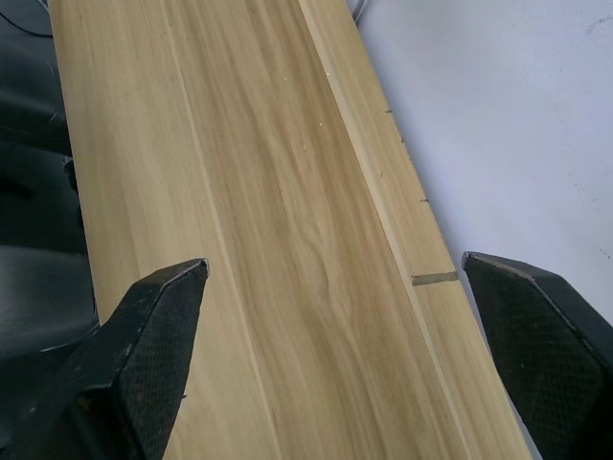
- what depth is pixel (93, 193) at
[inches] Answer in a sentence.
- In this image, the depth of pixel (93, 193) is roughly 11.3 in.
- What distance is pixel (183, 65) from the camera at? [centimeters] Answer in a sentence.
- In this image, the depth of pixel (183, 65) is roughly 33.7 cm.
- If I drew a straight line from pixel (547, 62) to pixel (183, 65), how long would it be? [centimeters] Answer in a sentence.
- The straight-line distance between pixel (547, 62) and pixel (183, 65) is 29.1 cm.
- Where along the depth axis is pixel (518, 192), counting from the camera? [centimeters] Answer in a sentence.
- The camera is separated from pixel (518, 192) by 30.0 cm.
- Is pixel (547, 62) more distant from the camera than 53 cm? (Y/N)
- N
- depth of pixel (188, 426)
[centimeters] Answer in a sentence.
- Looking through the camera, pixel (188, 426) is about 25.2 cm away.
